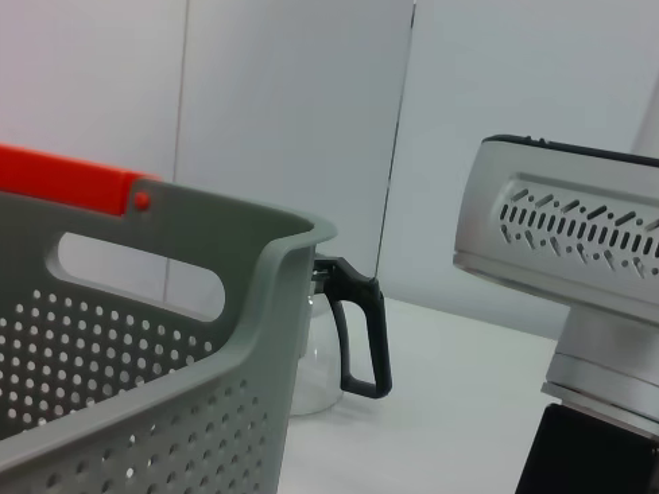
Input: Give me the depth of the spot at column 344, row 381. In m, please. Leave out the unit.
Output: 0.629
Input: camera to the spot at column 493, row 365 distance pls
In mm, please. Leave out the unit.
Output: 789
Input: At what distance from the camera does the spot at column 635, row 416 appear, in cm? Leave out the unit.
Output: 29.2
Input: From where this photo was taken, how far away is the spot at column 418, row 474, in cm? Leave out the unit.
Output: 54.7
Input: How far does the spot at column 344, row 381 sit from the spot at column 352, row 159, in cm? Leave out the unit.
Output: 35.0
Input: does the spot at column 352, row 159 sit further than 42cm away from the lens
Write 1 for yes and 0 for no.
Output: 1
